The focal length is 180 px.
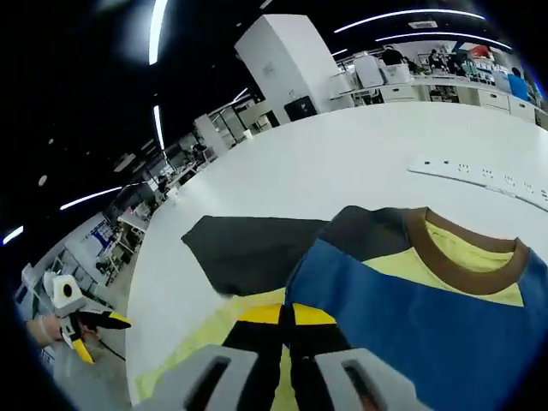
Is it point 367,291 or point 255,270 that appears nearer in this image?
point 367,291

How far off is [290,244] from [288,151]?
0.394 metres

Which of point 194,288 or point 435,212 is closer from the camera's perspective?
point 435,212

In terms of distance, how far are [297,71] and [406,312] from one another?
2.687 metres

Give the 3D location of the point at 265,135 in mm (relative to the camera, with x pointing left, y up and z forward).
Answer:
(117, 543, 1078)

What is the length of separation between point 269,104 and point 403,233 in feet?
10.342

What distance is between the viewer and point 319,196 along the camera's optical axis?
26.2 cm

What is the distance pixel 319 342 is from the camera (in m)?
0.068

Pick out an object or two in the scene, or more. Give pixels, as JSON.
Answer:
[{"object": "brown collar", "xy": [467, 257]}, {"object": "white pillar", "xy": [292, 60]}, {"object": "blue panel", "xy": [428, 317]}]

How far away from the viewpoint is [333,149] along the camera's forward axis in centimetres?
38.3

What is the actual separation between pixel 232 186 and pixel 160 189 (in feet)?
18.507

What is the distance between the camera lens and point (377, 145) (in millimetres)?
311

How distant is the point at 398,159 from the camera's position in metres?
0.241

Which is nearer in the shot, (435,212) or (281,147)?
(435,212)

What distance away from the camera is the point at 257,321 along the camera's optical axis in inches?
3.30

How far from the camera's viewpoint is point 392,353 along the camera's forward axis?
7.6 centimetres

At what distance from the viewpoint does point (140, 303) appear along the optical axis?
260 millimetres

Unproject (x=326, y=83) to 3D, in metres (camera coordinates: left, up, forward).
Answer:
(-0.627, 1.999, 2.045)
